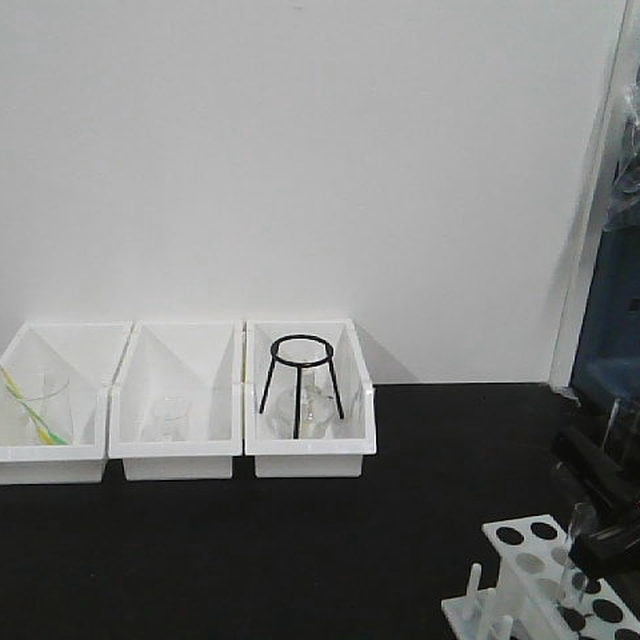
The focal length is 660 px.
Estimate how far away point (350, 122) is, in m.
0.84
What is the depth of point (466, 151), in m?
0.86
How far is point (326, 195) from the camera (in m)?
0.88
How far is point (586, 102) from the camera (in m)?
0.84
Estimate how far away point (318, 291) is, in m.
0.94
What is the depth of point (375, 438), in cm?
76.4
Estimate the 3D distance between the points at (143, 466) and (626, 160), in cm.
69.3
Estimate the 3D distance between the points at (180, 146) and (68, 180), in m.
0.15
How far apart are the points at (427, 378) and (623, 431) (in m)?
0.55
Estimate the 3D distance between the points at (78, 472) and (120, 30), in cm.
53.6
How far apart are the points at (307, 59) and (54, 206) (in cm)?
38.0
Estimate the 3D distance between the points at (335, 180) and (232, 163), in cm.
13.7
